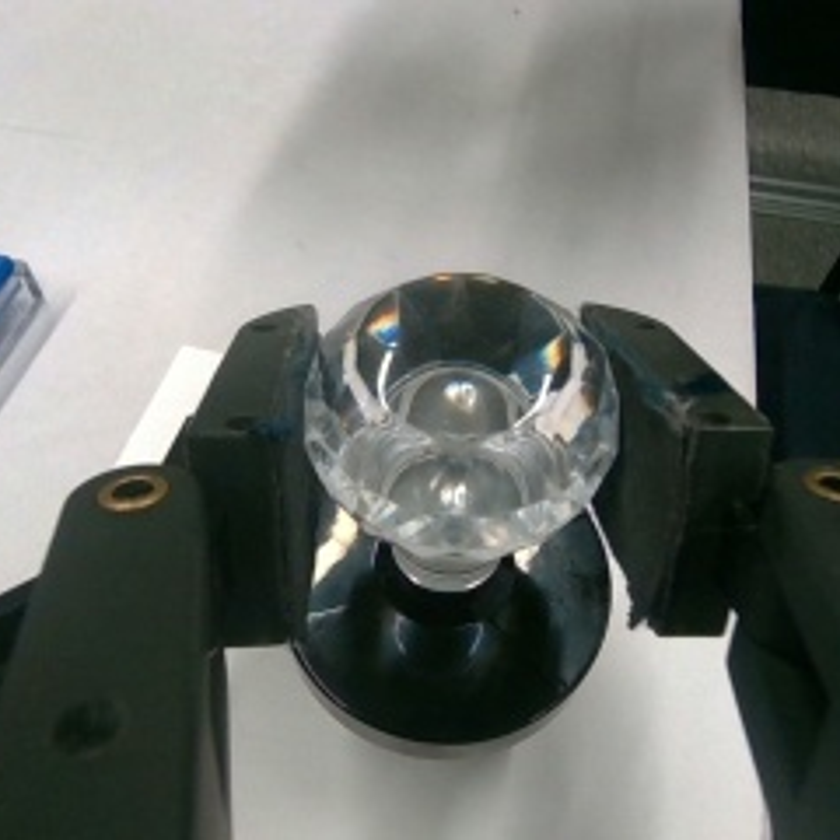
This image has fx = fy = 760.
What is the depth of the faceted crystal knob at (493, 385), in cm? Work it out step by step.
Physical span ≈ 3.3 cm
Edges: (351, 512), (573, 315)
Span in the image = √((573 - 351)² + (512 - 315)²) = 297 px
Distance from the camera = focal length · physical span / span in the image = 760 · 3.3 / 297 = 8.4 cm
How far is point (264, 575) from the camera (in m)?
0.081
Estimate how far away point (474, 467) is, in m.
0.081
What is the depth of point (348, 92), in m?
0.256
